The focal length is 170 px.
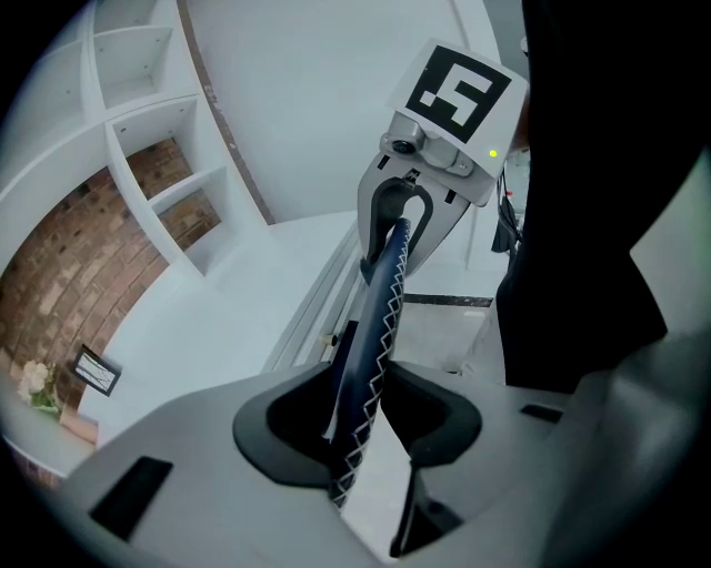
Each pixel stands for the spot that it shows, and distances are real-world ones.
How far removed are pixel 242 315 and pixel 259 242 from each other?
29.0 cm

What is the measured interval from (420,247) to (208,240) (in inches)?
29.52

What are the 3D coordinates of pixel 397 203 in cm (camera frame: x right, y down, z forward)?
(4.8, -8.5, 17.0)

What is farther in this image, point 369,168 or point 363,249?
point 363,249

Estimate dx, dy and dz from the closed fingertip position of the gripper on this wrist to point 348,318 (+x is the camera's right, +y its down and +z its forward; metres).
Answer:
(-0.020, 0.032, 0.265)

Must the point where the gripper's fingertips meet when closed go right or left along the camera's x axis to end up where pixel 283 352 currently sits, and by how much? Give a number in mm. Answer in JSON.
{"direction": "left", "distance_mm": 100}

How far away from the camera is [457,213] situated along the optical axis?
0.111 m

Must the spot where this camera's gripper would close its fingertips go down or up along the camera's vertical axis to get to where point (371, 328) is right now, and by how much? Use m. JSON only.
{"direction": "up", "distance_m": 0.022}

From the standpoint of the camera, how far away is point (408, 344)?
913 mm

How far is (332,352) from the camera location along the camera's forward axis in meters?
0.311

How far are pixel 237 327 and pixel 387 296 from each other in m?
0.239

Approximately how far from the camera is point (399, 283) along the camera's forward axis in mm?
129

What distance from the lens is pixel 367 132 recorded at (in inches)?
19.49

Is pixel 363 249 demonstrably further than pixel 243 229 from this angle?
No

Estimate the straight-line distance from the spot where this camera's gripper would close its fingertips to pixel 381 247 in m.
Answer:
0.116

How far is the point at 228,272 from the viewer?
1.214 feet

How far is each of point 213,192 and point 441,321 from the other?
128.4 centimetres

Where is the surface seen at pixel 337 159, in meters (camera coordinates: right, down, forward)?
(-0.068, -0.508, 0.603)

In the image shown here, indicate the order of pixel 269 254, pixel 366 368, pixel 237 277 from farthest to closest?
pixel 269 254 → pixel 237 277 → pixel 366 368

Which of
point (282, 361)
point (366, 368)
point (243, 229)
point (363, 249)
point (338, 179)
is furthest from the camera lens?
point (338, 179)

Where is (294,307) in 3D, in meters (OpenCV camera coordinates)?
(-0.082, 0.037, 0.227)

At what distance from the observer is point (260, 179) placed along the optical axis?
30.20 inches

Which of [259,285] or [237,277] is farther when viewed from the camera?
[237,277]

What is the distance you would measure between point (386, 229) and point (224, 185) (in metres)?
0.599

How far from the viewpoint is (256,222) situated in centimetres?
53.5

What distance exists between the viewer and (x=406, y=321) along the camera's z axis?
100.6cm

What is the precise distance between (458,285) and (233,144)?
1447mm
